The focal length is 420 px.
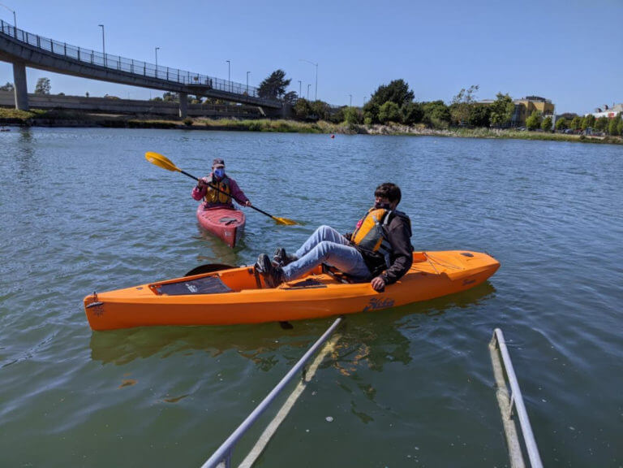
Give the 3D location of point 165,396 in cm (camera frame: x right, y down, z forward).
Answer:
(-134, 148, 382)

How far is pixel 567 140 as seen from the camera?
236ft

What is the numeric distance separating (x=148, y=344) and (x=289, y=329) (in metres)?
1.59

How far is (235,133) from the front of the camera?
49.8 metres

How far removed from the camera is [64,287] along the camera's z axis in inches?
236

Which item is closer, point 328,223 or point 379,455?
point 379,455

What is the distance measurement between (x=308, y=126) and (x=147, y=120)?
24192 mm

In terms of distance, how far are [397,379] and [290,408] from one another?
1.22 meters

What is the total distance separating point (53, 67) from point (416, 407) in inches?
1888

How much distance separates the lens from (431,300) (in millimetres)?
6023

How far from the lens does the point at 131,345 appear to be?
460cm

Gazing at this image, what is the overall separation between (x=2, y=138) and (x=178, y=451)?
101 ft

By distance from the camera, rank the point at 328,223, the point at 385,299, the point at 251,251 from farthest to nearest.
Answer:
the point at 328,223 → the point at 251,251 → the point at 385,299

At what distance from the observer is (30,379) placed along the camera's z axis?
13.1 ft

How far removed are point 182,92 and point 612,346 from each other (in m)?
57.1

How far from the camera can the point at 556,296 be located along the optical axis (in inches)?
251

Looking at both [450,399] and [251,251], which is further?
[251,251]

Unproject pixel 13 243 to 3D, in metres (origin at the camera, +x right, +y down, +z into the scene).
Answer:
(-5.39, 0.17, 7.56)

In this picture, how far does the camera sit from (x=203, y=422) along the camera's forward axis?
347 centimetres

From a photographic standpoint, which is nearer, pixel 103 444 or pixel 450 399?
pixel 103 444

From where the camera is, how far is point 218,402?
3.73 m

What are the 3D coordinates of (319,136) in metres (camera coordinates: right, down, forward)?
(1.04, -13.15, 56.25)

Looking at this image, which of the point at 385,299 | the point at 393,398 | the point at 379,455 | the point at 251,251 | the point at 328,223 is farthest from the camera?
the point at 328,223
